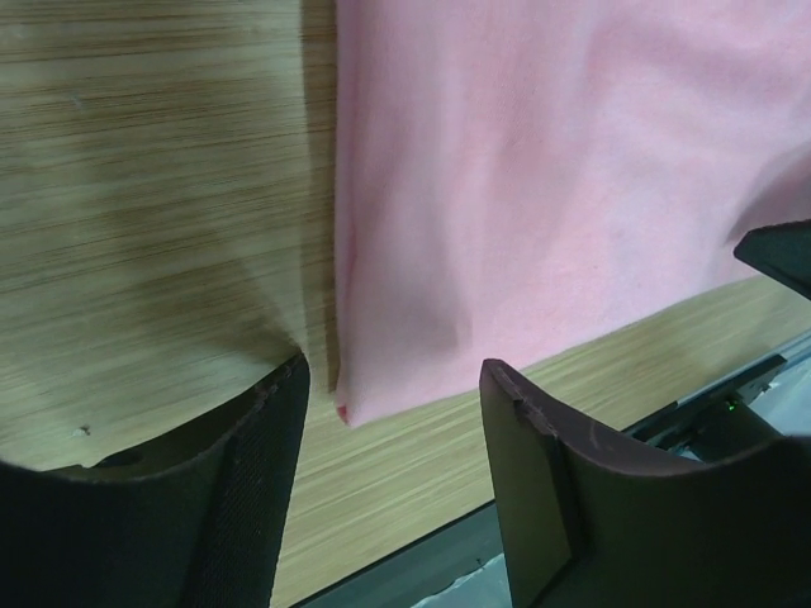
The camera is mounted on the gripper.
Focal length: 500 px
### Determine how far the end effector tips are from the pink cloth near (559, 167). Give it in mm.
Estimated at 74mm.

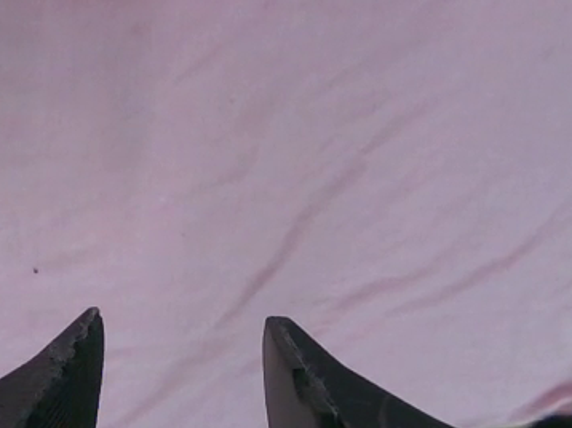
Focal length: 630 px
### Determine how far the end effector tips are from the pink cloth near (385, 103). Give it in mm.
Estimated at 158mm.

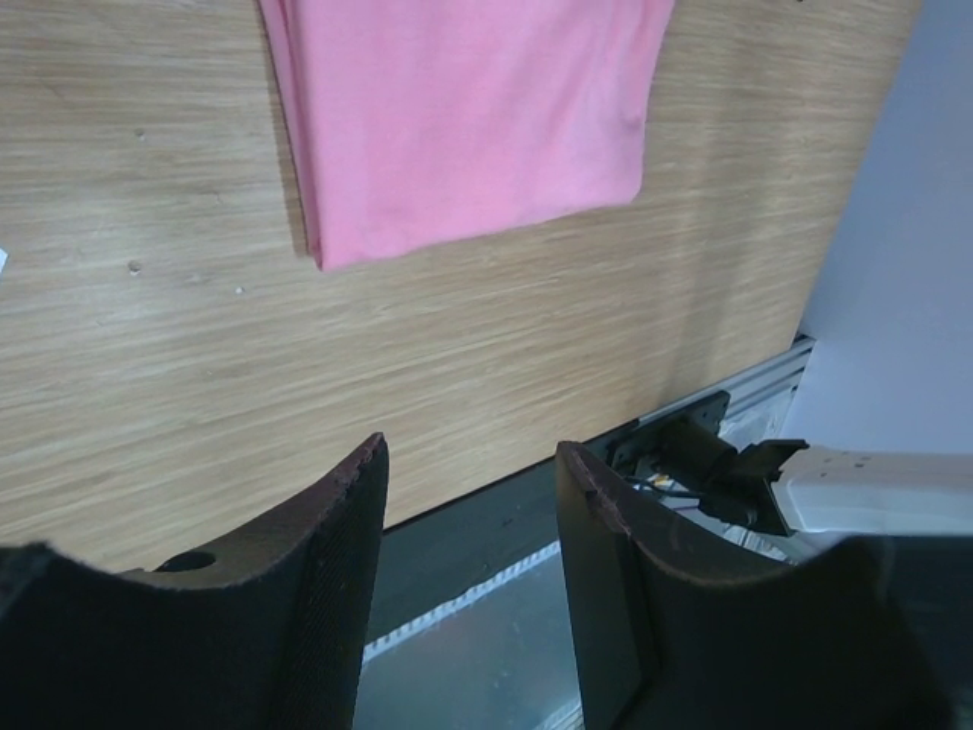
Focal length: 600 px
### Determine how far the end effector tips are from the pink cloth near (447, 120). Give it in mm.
Estimated at 203mm.

